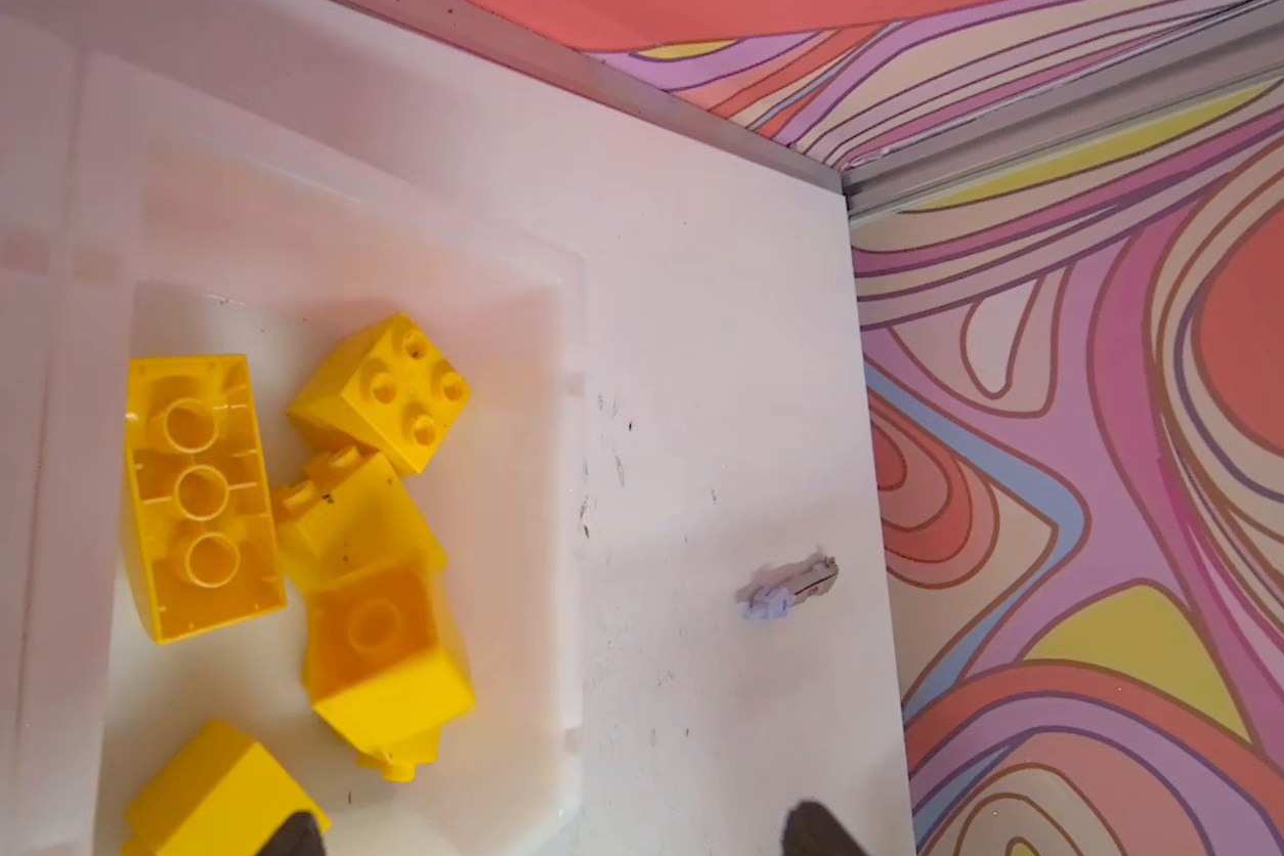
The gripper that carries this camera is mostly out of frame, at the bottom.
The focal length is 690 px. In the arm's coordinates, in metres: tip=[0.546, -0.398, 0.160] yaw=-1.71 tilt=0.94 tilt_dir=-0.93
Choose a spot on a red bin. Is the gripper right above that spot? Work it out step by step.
Red bin: pixel (0, 496)
Going straight down, the gripper lands at: (231, 720)
Offset right in the image ≈ -0.057 m
Offset up in the image ≈ 0.047 m
Image right, in the arm's axes = (cos(yaw), sin(yaw)) = (cos(-1.71), sin(-1.71)) = (-0.139, -0.990)
Image up, in the arm's axes = (-sin(yaw), cos(yaw)) = (0.990, -0.139)
Move = offset right * image right + offset up * image up = -0.057 * (-0.139, -0.990) + 0.047 * (0.990, -0.139) = (0.054, 0.050) m
New position = tip + move = (0.546, -0.398) + (0.054, 0.050) = (0.600, -0.348) m
Distance to move = sqrt(0.054^2 + 0.050^2) = 0.074 m
Lined up (within 0.02 m)? 0.074 >= 0.02, so no
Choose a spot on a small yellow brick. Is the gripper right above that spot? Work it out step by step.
Small yellow brick: pixel (210, 808)
Going straight down, the gripper lands at: (231, 720)
Offset right in the image ≈ -0.008 m
Offset up in the image ≈ -0.016 m
Image right, in the arm's axes = (cos(yaw), sin(yaw)) = (cos(-1.71), sin(-1.71)) = (-0.139, -0.990)
Image up, in the arm's axes = (-sin(yaw), cos(yaw)) = (0.990, -0.139)
Move = offset right * image right + offset up * image up = -0.008 * (-0.139, -0.990) + (-0.016) * (0.990, -0.139) = (-0.015, 0.010) m
New position = tip + move = (0.546, -0.398) + (-0.015, 0.010) = (0.531, -0.388) m
Distance to move = sqrt((-0.015)^2 + 0.010^2) = 0.018 m
Lined up (within 0.02 m)? 0.018 < 0.02, so yes
